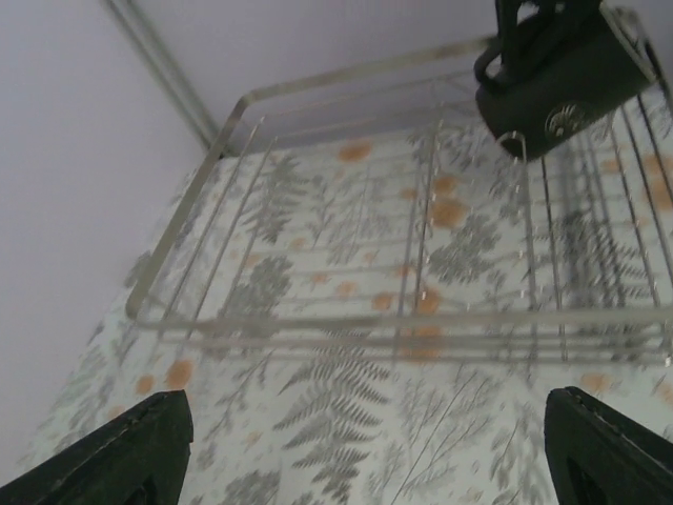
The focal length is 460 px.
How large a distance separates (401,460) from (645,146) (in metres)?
0.369

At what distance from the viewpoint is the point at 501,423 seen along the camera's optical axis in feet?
1.040

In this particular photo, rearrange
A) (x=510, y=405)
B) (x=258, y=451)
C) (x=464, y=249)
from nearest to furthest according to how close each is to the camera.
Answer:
(x=510, y=405)
(x=258, y=451)
(x=464, y=249)

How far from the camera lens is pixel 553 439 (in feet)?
0.292

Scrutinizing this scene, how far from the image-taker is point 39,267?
48.6 cm

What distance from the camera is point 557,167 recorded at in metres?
0.445

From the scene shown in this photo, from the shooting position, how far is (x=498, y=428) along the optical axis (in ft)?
1.036

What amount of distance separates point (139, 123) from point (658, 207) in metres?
0.605

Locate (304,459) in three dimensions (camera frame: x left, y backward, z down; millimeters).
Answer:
(25, -353, 160)

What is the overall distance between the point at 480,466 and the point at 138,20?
633 mm

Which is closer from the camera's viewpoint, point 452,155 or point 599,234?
point 599,234

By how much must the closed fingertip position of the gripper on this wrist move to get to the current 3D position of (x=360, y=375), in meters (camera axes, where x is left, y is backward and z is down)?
(-0.014, -0.287, 0.068)

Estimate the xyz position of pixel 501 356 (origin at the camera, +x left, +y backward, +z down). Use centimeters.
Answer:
(-12.8, -34.8, 8.0)

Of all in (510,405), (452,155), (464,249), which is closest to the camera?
(510,405)

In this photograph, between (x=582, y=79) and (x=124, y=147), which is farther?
(x=124, y=147)

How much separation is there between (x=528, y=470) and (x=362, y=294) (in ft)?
0.666

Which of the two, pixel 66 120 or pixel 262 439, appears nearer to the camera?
pixel 262 439

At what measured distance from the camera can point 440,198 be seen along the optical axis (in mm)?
477

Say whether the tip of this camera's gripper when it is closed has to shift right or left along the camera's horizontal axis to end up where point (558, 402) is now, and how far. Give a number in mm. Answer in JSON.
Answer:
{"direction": "right", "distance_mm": 37}

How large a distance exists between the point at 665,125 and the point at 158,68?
0.617 meters

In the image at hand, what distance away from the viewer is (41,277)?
487 mm

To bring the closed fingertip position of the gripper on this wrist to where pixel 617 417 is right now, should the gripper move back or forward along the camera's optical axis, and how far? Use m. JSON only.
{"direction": "back", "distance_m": 0.022}

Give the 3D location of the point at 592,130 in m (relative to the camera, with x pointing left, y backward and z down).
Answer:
(-0.267, -0.460, -0.127)

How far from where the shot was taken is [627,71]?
31.0cm

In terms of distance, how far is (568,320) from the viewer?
13.57 inches

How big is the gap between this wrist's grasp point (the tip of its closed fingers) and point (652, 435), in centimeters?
5.1

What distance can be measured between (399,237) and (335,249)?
0.068 m
